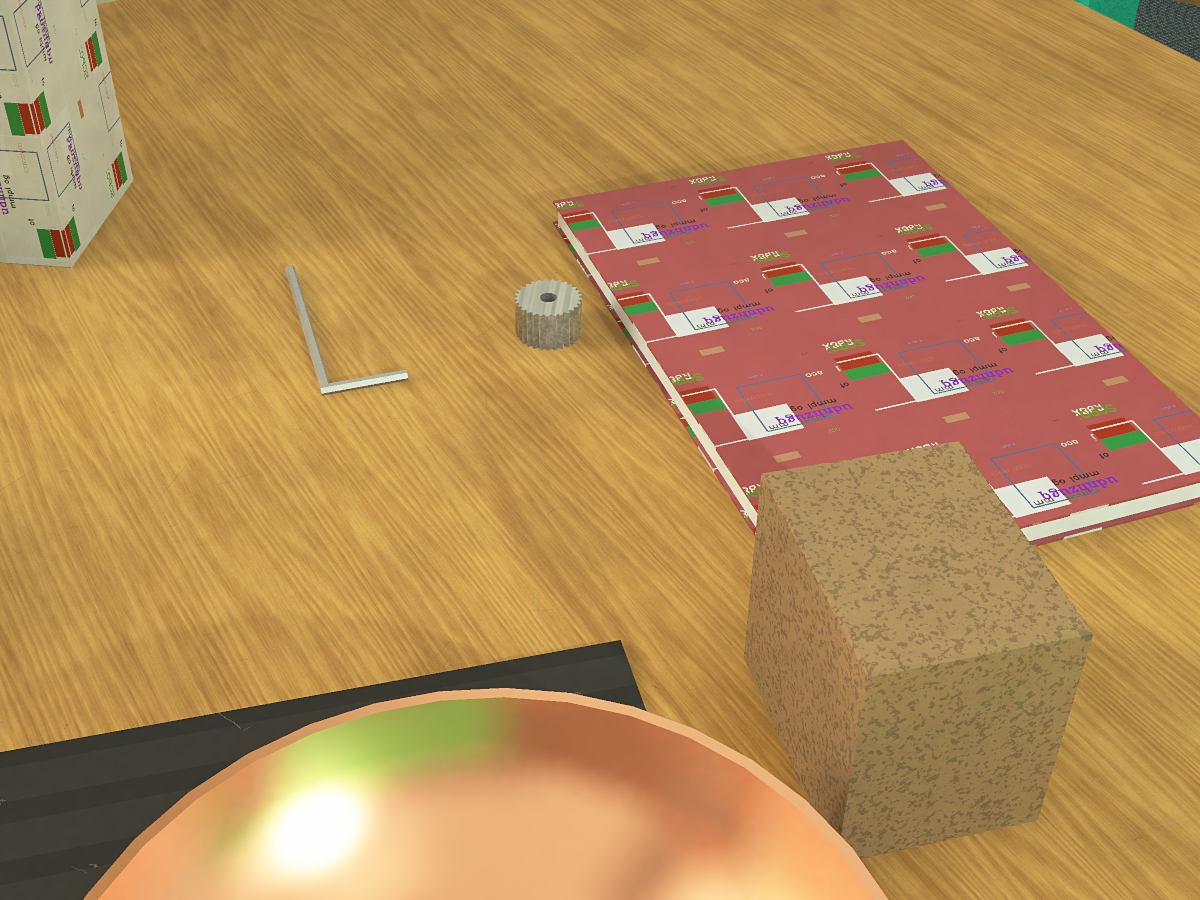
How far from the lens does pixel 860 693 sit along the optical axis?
0.35 m

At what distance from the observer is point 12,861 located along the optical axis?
391mm

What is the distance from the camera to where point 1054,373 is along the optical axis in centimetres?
54.0

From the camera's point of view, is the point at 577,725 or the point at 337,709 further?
the point at 337,709

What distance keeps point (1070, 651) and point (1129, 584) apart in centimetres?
12.4

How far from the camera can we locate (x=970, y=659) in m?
0.35

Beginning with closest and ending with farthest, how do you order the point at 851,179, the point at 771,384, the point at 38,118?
1. the point at 771,384
2. the point at 38,118
3. the point at 851,179

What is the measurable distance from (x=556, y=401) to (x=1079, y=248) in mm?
234

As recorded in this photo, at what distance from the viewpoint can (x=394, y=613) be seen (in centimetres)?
46.2

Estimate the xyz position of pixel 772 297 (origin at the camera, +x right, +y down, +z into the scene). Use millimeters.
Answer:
(65, -57, 576)

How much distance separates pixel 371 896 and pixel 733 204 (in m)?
0.35

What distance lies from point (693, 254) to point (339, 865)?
1.007 feet

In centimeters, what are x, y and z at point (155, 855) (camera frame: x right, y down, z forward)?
(-9.9, 9.0, 34.2)

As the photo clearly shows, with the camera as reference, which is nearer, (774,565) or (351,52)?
(774,565)

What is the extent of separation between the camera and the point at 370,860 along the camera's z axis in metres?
0.37

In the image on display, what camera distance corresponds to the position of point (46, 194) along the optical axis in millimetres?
587

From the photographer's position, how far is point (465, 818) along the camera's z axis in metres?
0.38
